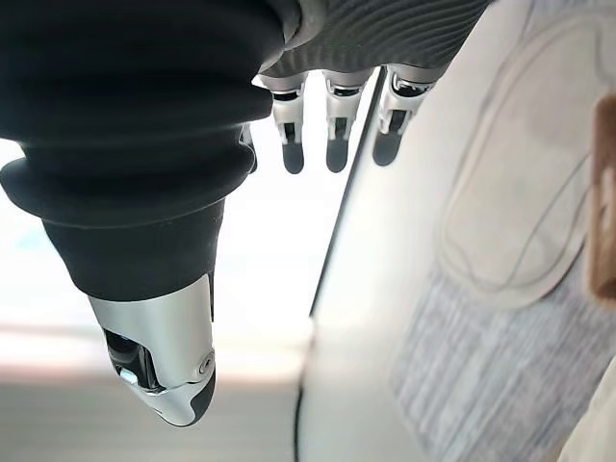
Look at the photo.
(1) Camera distance of the point at (263,301)? Reply in plain English.
Solution: Around 2.218 meters.
(2) Tell me how far into the scene the point at (78,184) sits, measured from the camera. Reply in plain English.
Solution: The depth is 0.049 meters.
(3) depth of the point at (153,301)
Reply in plain English.
Solution: It's 0.070 meters away.
(4) Depth check: which is nearer the camera, the point at (517,88) or the point at (545,390)? Reply in plain English.
Solution: The point at (545,390) is in front.
